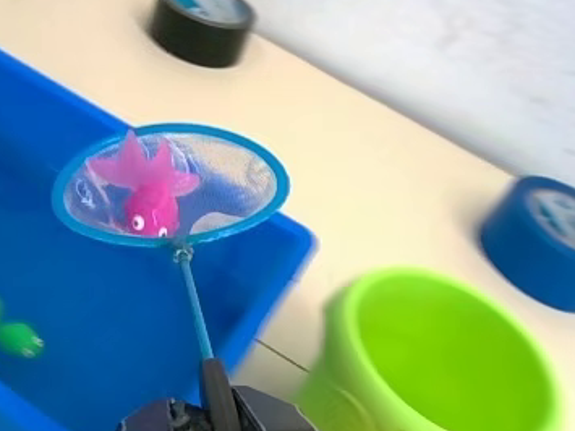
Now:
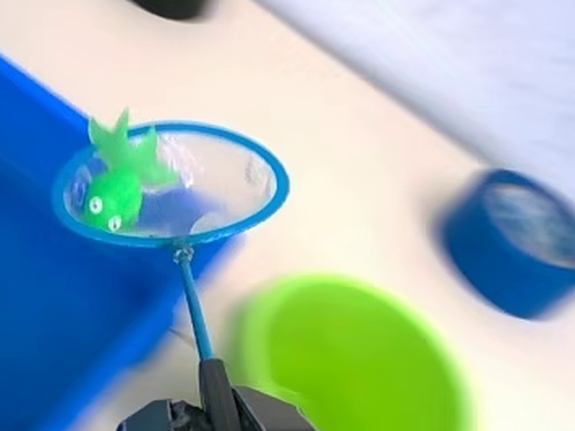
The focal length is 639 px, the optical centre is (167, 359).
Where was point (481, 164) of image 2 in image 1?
[509, 174]
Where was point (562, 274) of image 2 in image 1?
out of view
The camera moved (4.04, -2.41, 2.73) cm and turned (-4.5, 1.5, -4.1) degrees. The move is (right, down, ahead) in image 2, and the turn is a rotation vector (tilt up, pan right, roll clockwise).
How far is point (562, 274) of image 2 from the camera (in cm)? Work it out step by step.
In image 1: out of view, so can't triangulate
Estimated depth ≈ 44.0 cm
